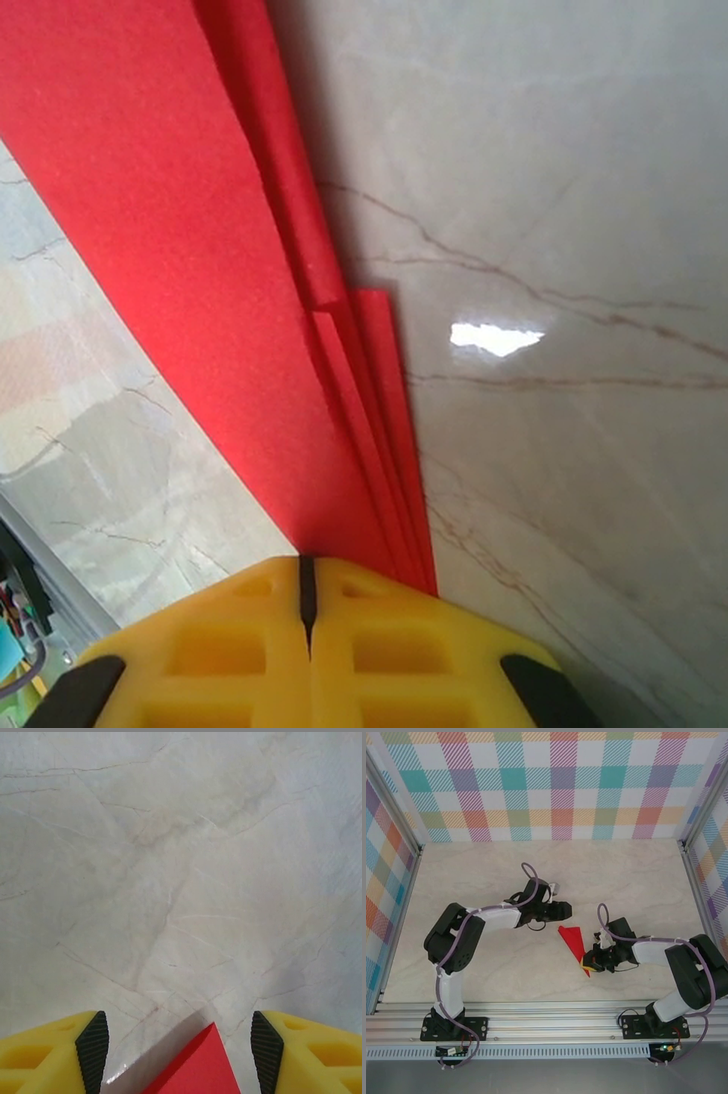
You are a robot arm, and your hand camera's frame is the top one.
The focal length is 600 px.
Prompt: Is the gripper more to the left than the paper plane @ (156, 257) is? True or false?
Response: false

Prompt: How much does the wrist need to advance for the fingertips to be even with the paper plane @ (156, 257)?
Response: Approximately 0.014 m.

